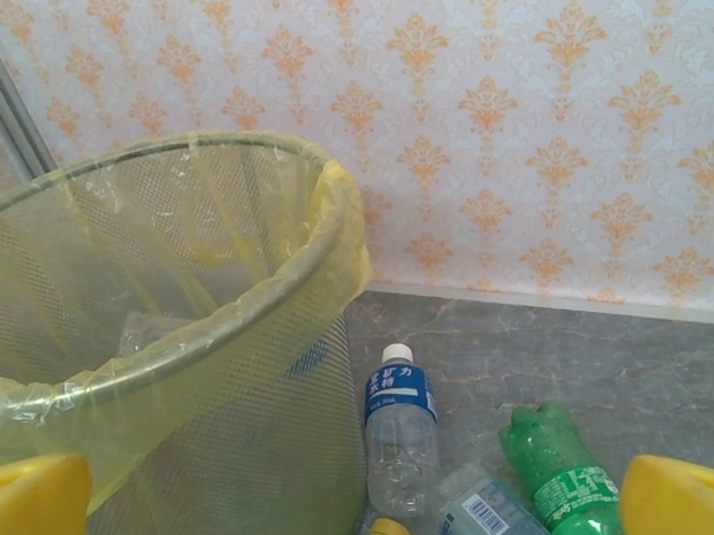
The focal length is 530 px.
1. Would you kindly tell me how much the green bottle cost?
I can't tell from the photo.
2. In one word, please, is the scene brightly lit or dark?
Bright
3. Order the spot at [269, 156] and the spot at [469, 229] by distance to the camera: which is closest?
spot at [269, 156]
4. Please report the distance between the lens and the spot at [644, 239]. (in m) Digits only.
0.570
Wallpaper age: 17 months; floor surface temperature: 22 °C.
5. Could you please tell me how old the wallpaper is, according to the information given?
17 months
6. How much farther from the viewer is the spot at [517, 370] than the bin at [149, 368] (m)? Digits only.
0.338
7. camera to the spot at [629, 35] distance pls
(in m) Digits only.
0.466
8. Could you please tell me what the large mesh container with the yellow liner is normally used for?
It is normally used for collecting rubbish.
